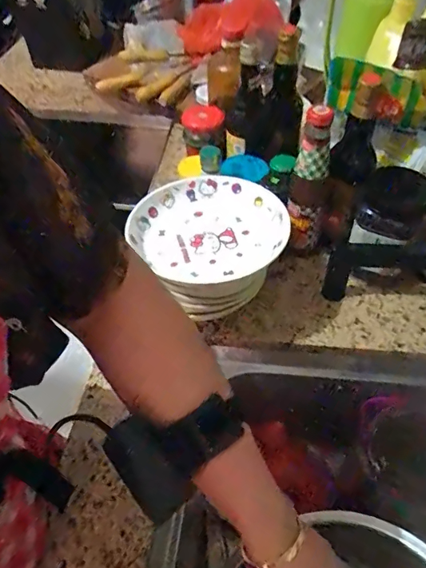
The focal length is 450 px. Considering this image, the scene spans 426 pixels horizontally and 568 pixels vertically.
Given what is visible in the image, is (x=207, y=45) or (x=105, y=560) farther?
(x=207, y=45)

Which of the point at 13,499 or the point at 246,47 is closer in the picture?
the point at 13,499

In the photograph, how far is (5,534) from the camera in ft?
1.139

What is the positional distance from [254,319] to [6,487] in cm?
36.7

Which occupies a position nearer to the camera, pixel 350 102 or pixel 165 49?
pixel 350 102

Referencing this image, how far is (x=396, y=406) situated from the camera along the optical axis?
0.594 m

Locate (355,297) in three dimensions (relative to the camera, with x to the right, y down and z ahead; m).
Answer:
(0.209, 0.022, 0.647)

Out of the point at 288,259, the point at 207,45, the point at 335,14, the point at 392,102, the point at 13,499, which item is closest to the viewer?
the point at 13,499

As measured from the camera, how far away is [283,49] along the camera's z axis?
0.697 m

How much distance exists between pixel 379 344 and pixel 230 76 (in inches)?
17.69

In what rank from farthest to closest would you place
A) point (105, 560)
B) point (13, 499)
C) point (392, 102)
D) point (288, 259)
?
point (288, 259), point (392, 102), point (105, 560), point (13, 499)

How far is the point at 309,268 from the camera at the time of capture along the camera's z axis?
2.245ft

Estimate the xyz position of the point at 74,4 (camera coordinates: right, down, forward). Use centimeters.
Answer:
(-29.6, -59.9, 108.6)

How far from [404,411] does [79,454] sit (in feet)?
1.400

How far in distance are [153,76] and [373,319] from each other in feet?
2.410

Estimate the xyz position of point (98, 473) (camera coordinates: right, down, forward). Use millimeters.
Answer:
(-125, 208, 477)

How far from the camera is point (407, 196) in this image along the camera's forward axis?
0.639 meters

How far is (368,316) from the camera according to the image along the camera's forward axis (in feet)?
2.028

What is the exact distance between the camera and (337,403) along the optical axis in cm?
60.7

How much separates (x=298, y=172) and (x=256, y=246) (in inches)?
4.90

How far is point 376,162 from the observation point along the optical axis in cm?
64.1

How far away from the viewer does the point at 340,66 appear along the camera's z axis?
62.0 cm

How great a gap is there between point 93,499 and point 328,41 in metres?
0.902
